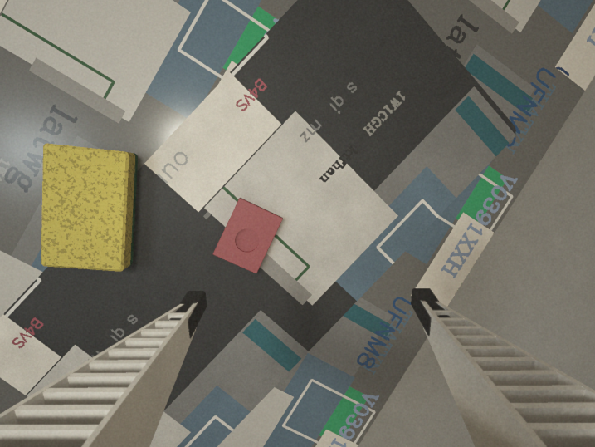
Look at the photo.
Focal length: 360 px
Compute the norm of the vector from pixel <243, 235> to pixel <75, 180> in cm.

about 15.3cm

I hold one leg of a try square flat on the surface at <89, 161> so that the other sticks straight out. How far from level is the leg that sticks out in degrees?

about 90°

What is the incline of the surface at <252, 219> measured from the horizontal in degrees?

about 0°

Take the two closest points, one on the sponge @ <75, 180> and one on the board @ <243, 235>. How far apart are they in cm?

about 7.6cm

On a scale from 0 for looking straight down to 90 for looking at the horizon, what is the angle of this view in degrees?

about 10°

